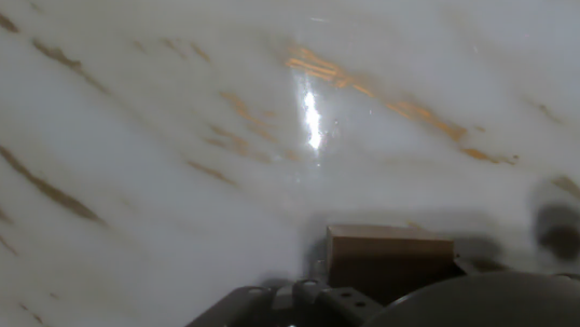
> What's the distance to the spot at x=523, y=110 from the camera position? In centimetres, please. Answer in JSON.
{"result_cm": 24.1}
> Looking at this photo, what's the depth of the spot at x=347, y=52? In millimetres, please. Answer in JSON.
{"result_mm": 249}
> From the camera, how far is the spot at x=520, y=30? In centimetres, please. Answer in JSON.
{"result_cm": 24.3}
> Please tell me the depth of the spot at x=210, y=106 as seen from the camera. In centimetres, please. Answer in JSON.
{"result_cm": 25.3}
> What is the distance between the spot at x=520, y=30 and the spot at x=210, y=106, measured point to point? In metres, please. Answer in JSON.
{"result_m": 0.162}
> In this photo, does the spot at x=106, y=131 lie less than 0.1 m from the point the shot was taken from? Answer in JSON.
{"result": false}
